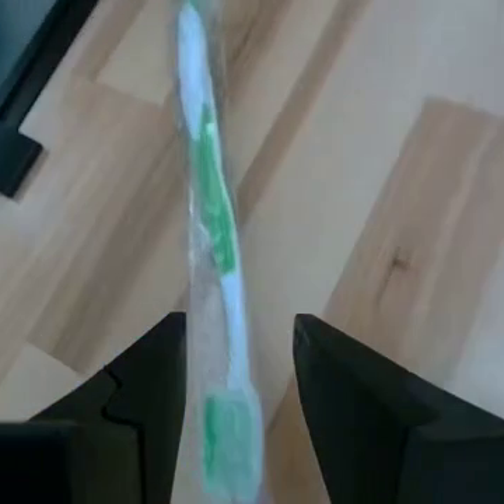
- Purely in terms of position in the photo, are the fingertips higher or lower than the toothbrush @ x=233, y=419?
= higher
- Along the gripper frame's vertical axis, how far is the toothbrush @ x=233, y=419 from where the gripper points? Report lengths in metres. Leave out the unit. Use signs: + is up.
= -0.039
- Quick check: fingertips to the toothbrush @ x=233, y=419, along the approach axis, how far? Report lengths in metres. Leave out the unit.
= 0.014
